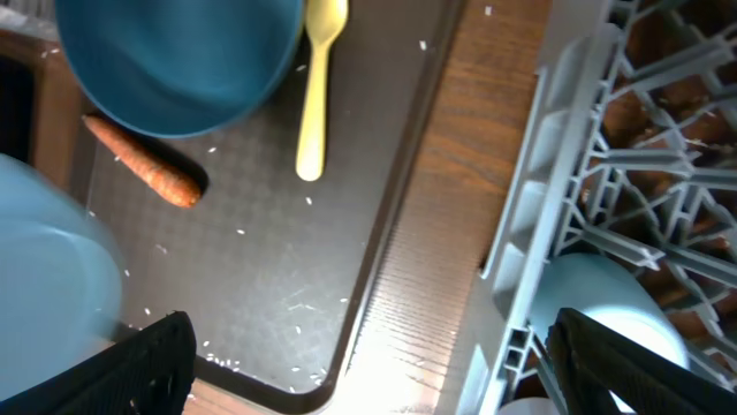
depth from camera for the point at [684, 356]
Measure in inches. Somewhere near 7.0 in.
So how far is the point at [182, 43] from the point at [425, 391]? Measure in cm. Somewhere around 36.3 cm.
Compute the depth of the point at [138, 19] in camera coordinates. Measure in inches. Somewhere near 12.5 in.
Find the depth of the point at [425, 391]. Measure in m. It's 0.318 m away.
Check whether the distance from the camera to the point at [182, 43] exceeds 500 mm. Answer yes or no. No.
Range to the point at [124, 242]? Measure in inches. Maybe 13.9 in.
